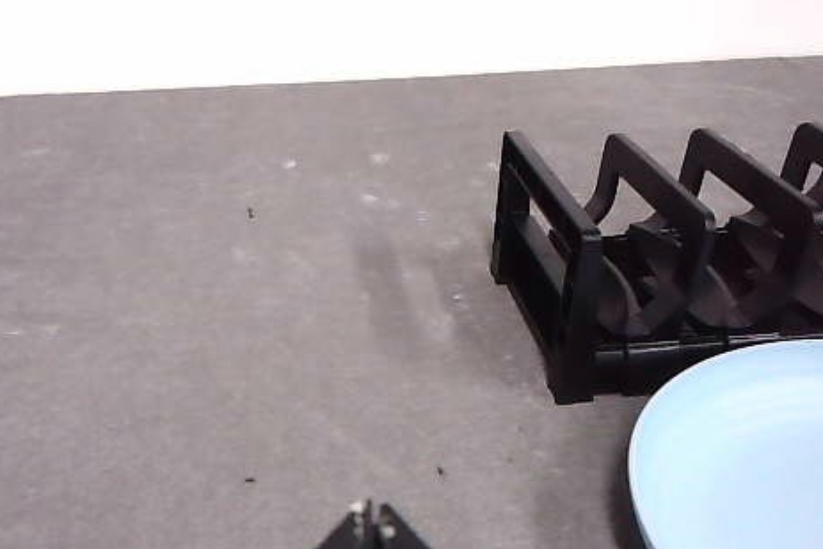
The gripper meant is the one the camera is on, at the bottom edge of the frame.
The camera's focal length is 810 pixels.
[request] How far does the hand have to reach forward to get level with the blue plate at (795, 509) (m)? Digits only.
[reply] 0.140
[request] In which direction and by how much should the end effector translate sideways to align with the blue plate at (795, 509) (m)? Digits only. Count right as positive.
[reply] +0.151
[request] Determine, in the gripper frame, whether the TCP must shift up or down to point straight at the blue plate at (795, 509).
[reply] down
